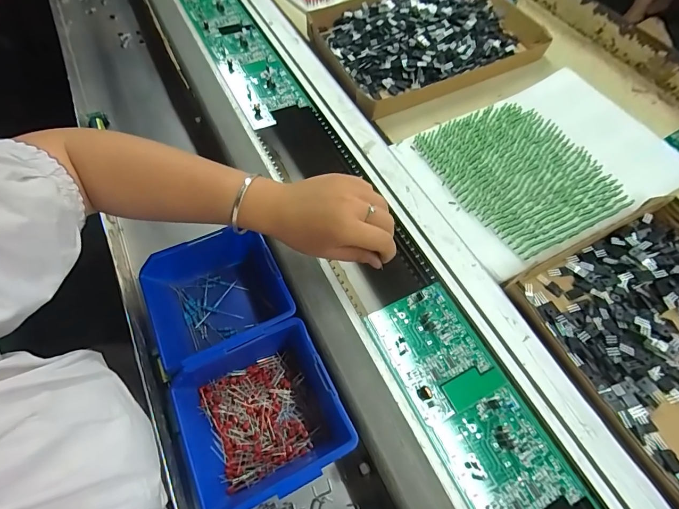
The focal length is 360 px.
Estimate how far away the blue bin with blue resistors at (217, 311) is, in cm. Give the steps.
Endpoints: (150, 321), (275, 262)
Actual size ≈ 14.6 cm
Size in pixels = √((275 − 150)² + (321 − 262)²) = 138 px
Depth = focal length × actual size ÷ size in pixels = 360 × 14.6 ÷ 138 = 38.1 cm
